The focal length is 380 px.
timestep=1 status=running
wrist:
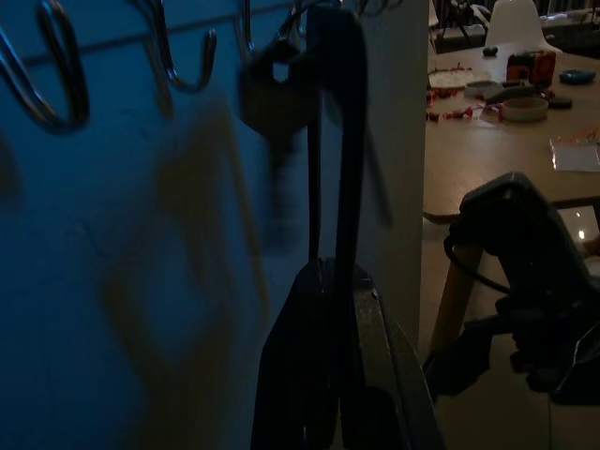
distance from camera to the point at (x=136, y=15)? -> around 9.3 cm
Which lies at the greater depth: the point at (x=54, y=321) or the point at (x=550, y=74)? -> the point at (x=550, y=74)
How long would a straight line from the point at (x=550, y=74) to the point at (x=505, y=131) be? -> around 23.8 cm
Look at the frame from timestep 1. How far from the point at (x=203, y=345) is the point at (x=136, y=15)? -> around 11.1 cm
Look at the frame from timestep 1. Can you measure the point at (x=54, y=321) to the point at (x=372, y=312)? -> around 7.8 cm
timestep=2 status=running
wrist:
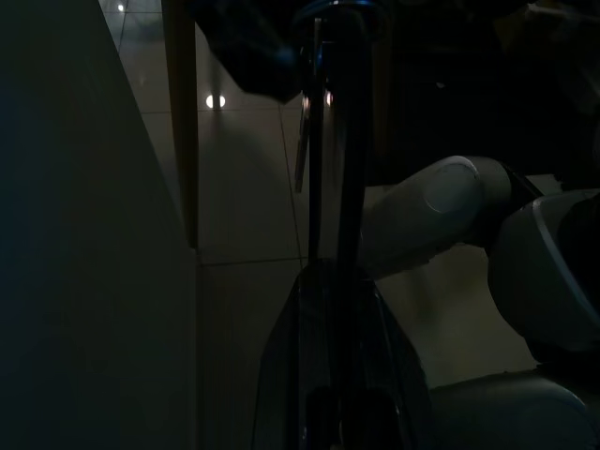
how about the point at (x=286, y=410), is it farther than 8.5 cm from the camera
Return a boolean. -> false
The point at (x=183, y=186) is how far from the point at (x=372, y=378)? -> around 71.7 cm
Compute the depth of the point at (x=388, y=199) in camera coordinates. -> around 37.7 cm
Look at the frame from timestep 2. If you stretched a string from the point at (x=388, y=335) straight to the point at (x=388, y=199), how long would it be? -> around 31.1 cm
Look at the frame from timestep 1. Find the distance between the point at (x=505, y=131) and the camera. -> around 74.5 cm
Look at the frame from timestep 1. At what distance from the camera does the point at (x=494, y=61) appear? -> around 102.4 cm
